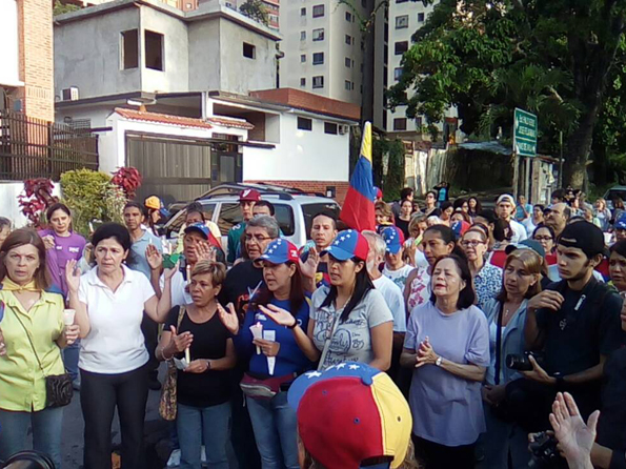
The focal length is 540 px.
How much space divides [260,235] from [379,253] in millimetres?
929

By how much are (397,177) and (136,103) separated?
44.3 ft

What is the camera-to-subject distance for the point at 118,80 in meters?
23.0

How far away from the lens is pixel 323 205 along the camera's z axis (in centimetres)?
865

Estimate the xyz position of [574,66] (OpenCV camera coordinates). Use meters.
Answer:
(7.66, -4.91, 15.87)

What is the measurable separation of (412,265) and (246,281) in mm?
1954

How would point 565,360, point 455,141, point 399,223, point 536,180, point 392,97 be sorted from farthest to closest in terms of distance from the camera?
point 455,141 → point 536,180 → point 392,97 → point 399,223 → point 565,360

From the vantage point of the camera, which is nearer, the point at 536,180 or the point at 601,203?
the point at 601,203

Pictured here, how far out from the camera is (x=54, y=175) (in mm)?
12179

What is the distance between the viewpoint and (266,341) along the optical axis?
318cm

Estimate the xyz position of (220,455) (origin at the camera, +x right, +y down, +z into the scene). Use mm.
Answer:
(-598, 1430, 3486)

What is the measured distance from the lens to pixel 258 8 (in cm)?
4413

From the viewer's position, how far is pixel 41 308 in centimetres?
326

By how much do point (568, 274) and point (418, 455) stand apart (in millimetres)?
1388

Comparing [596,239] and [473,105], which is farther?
[473,105]

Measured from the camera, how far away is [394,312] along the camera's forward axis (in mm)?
3631

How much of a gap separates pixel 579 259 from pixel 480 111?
17777 millimetres

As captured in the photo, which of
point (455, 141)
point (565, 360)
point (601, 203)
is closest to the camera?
point (565, 360)

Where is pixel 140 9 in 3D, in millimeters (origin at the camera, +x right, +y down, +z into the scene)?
(-7086, -9224, 22155)

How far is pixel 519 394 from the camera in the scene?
3.03 m

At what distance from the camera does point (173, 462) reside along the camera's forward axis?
406 cm

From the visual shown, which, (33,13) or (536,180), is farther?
(536,180)

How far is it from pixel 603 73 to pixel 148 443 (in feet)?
52.4
